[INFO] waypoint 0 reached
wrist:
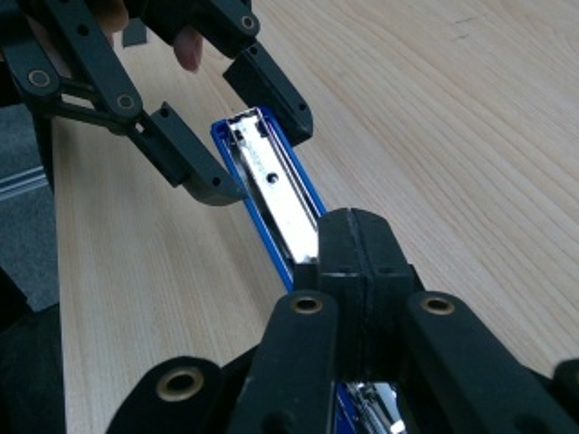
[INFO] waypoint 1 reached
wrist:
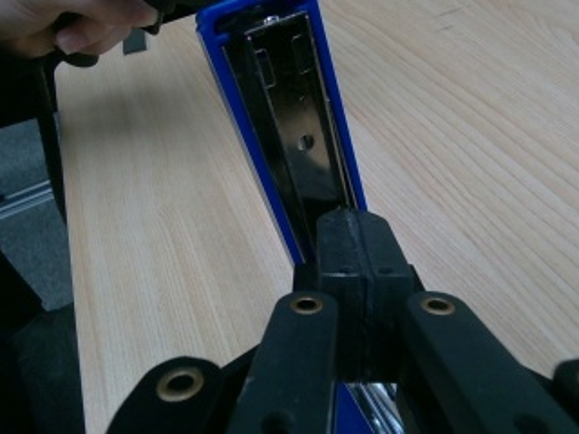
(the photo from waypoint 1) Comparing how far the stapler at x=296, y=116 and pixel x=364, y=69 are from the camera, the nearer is the stapler at x=296, y=116.
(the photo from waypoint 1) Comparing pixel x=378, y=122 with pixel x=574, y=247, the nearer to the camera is pixel x=574, y=247.
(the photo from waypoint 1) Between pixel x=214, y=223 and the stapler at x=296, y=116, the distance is 5 inches.
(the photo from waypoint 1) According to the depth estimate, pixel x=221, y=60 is 4 inches from the camera.
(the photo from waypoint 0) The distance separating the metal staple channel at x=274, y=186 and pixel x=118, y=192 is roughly 5 inches.
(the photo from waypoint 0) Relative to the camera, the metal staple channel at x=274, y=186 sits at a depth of 6 inches.
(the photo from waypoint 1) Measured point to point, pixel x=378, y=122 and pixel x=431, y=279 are 4 inches apart.
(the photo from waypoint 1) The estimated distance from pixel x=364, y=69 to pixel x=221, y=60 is 8 inches.
